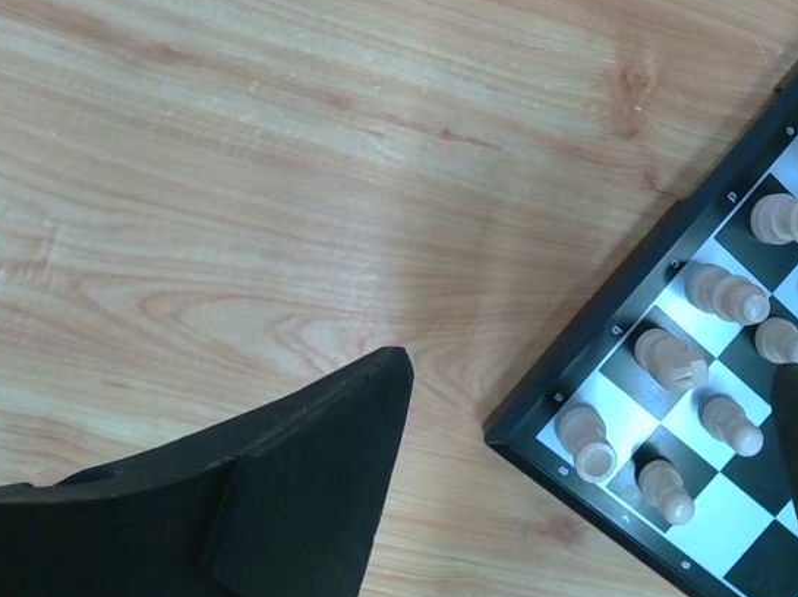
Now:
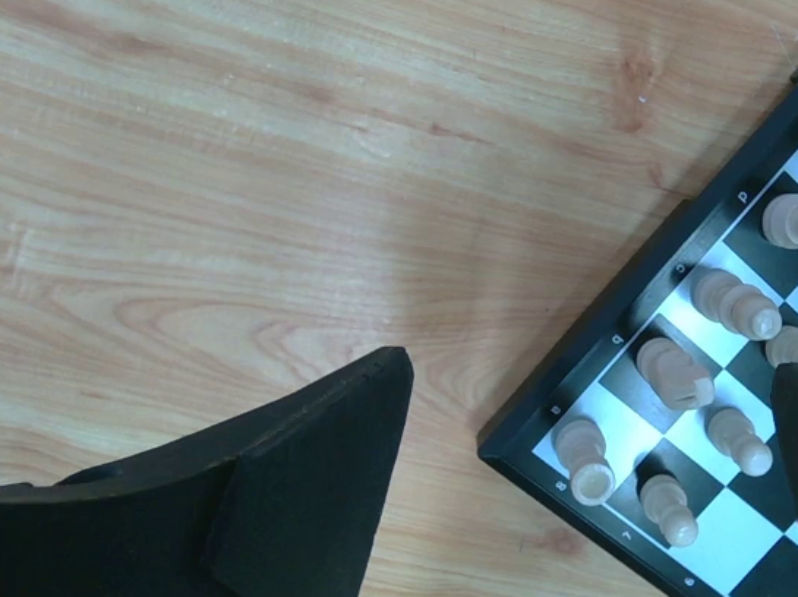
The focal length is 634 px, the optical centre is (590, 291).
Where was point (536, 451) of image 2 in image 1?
[540, 437]
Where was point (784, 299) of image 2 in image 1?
[771, 292]
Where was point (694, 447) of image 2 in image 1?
[689, 433]
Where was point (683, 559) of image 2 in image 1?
[679, 542]
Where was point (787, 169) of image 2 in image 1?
[772, 171]
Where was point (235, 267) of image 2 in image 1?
[255, 262]
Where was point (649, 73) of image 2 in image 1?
[644, 84]
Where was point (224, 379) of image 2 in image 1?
[243, 370]
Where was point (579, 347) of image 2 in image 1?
[580, 338]
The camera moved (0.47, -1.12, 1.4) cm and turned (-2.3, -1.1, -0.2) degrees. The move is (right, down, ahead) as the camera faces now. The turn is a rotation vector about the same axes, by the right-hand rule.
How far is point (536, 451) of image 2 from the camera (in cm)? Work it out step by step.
In image 1: (540, 437)
Lens distortion: small
Corrected for the turn = (540, 437) rotated by (2.3, 1.1, 0.2) degrees = (552, 410)
Parallax in y = 410 - 451 = -41 px
Pixels from centre = 410 - 291 = 119 px
Depth = (focal length * move down - pixels from centre * move ahead) / parallax = (634 * (-1.12) - 119 * 1.4) / (-41) = (-710.08 - 166.6) / (-41) = -876.68 / (-41) = 21.4 cm
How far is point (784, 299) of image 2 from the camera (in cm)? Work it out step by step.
In image 1: (771, 292)
Lens distortion: small
Corrected for the turn = (771, 292) rotated by (2.3, 1.1, 0.2) degrees = (784, 267)
Parallax in y = 267 - 299 = -32 px
Pixels from centre = 267 - 291 = -24 px
Depth = (focal length * move down - pixels from centre * move ahead) / parallax = (634 * (-1.12) - (-24) * 1.4) / (-32) = (-710.08 - (-33.6)) / (-32) = -676.48 / (-32) = 21.1 cm
